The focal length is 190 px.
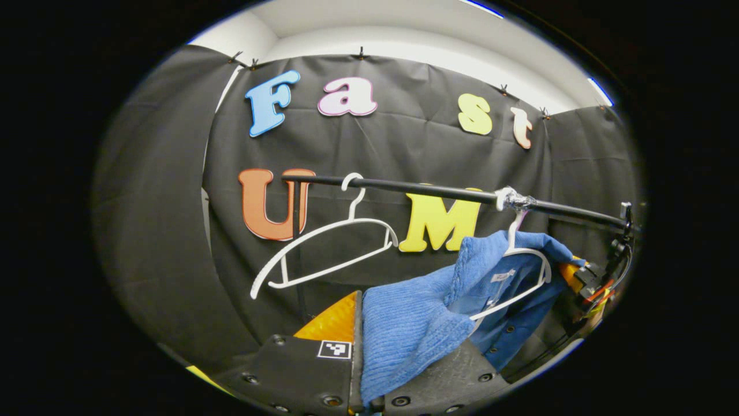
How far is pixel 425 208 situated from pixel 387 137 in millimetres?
309

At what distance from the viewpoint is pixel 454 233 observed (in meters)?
0.647

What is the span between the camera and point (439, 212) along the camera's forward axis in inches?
24.75

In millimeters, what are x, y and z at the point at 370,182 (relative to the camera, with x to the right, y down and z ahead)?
(5, -55, 294)

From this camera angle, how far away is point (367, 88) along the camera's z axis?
1.761ft

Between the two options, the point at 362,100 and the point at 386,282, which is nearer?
the point at 362,100

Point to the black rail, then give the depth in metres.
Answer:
(439,192), 0.243 metres

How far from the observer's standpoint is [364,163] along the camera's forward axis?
1.955ft

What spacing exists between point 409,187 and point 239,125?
0.696 metres

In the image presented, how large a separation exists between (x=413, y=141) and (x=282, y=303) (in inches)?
35.85

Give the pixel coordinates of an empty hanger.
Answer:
(323, 248)

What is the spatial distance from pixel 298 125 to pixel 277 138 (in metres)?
0.091

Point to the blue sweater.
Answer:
(404, 323)

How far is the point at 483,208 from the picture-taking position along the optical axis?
0.646 metres

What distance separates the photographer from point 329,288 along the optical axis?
2.130 feet

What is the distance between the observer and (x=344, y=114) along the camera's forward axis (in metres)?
0.552

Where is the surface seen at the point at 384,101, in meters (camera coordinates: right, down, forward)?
(0.061, -0.454, 0.554)

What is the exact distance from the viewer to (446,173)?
626 millimetres
